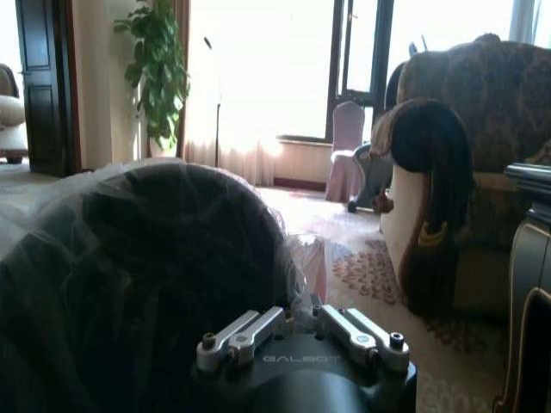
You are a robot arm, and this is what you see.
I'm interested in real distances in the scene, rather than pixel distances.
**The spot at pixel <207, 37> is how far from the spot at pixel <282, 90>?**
108.5 centimetres

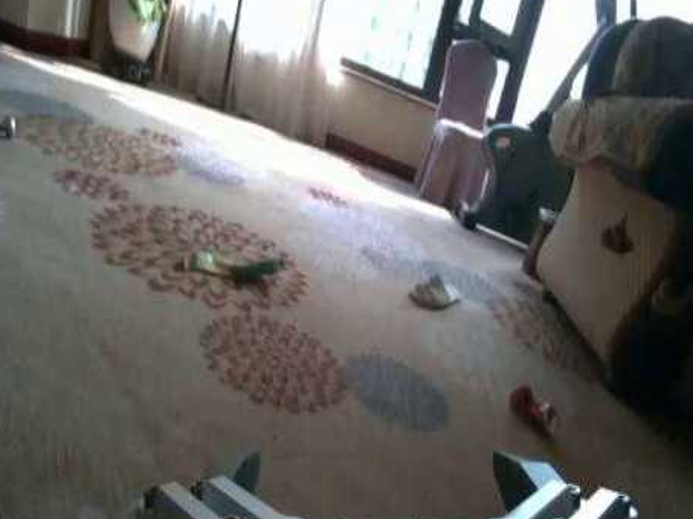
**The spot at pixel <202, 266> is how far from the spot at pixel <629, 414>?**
121.4 centimetres

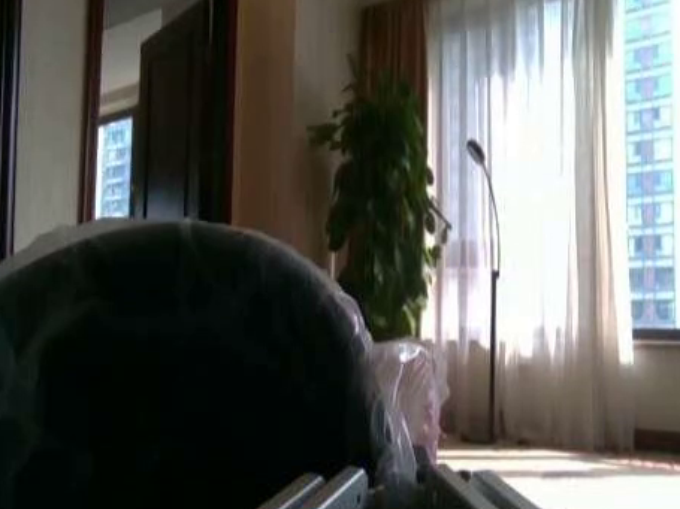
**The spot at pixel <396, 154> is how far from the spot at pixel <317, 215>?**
58.7 centimetres

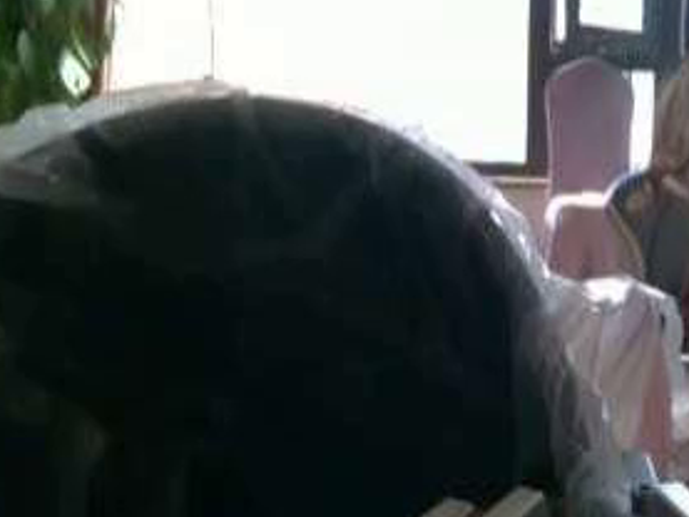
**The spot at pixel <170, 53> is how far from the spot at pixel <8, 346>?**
388.2 centimetres

